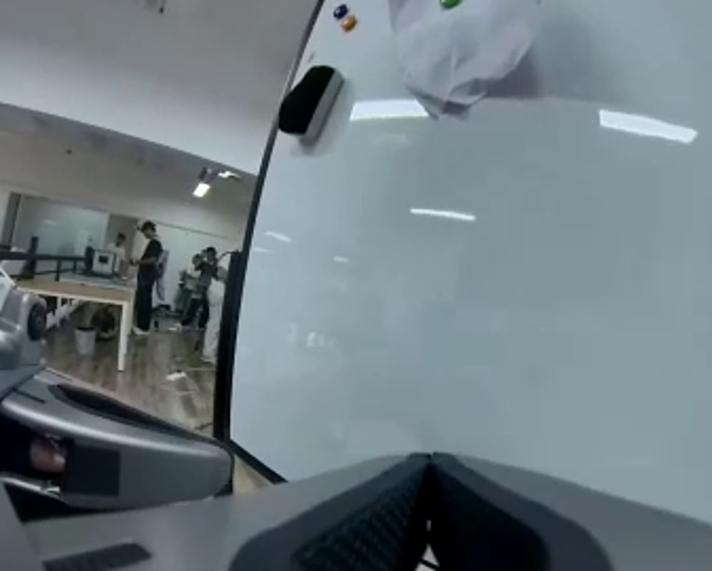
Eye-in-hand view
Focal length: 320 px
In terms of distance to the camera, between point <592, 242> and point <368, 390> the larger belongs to point <368, 390>.
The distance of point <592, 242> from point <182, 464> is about 27 cm.
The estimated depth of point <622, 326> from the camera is 17 cm.
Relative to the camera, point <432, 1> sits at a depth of 31 cm.
